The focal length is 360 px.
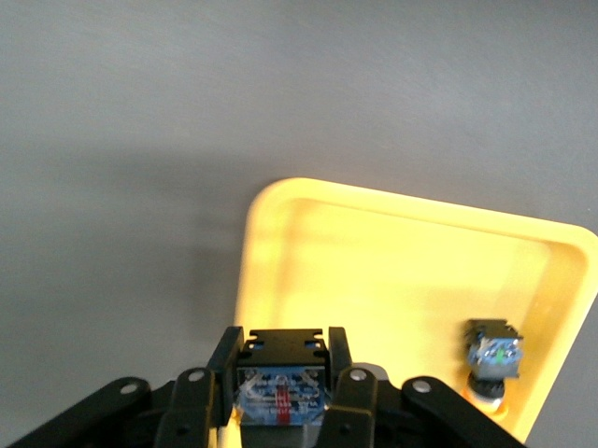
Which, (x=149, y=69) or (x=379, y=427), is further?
(x=149, y=69)

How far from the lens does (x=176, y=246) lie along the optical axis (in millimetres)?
297

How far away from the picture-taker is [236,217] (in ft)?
0.943

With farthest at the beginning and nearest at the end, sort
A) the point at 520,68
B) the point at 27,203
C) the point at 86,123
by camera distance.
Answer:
1. the point at 27,203
2. the point at 86,123
3. the point at 520,68

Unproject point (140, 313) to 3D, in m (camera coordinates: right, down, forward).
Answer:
(-0.143, 0.078, 0.319)

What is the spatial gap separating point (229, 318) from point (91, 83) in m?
0.213

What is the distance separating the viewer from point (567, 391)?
32.9 cm

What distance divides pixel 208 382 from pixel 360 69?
22.1cm

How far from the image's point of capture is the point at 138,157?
27.6cm

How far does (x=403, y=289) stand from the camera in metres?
0.302

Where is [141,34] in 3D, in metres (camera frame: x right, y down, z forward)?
(-0.111, -0.133, 0.249)

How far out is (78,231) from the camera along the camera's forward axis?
297 millimetres

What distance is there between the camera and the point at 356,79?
0.253 m

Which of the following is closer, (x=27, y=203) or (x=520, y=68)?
(x=520, y=68)

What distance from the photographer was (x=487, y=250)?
0.948 feet

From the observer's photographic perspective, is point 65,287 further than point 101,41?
Yes

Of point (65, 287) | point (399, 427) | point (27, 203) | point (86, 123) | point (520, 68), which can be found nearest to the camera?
point (399, 427)

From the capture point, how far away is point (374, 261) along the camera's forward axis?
29.5cm

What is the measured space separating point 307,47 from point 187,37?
8.4 cm

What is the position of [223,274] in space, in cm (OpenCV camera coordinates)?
(-6.5, 4.2, 30.4)

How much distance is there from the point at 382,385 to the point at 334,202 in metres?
0.153

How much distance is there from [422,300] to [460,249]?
53 millimetres

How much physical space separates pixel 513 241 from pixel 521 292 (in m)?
0.047
